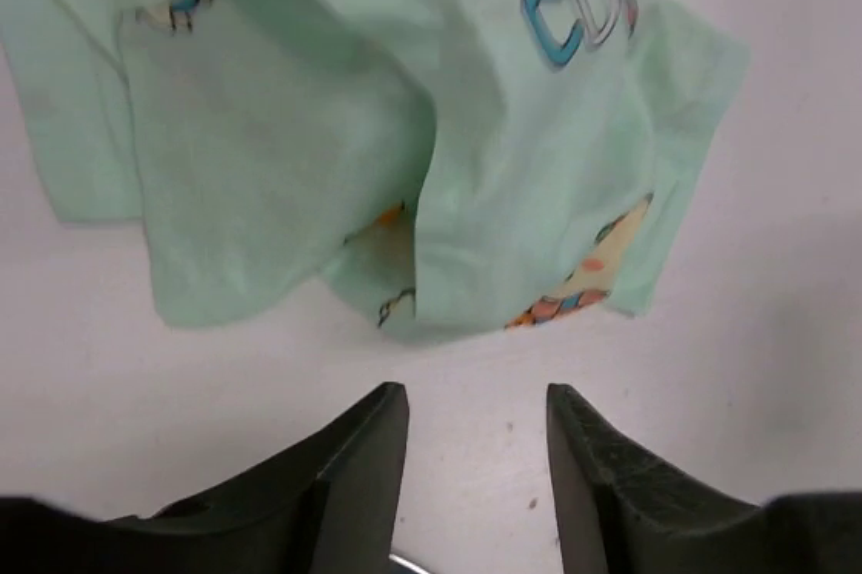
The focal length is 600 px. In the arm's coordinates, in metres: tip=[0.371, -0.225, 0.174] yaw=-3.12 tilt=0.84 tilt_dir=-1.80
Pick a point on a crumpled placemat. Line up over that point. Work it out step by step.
Crumpled placemat: pixel (308, 151)
Going straight down, the gripper lands at: (402, 338)
Gap right in the image ≈ -0.041 m
Gap up in the image ≈ 0.086 m
Image right, in the arm's axes = (cos(yaw), sin(yaw)) = (cos(-3.12), sin(-3.12)) = (-1.000, -0.022)
Image up, in the arm's axes = (-sin(yaw), cos(yaw)) = (0.022, -1.000)
Move = gap right × image right + gap up × image up = -0.041 × (-1.000, -0.022) + 0.086 × (0.022, -1.000) = (0.043, -0.085) m
Target = tip + move = (0.371, -0.225) + (0.043, -0.085) = (0.414, -0.310) m
Length of the move = √(0.043² + (-0.085)²) = 0.095 m
Lined up before moving (within 0.02 m)? 0.095 ≥ 0.02, so no
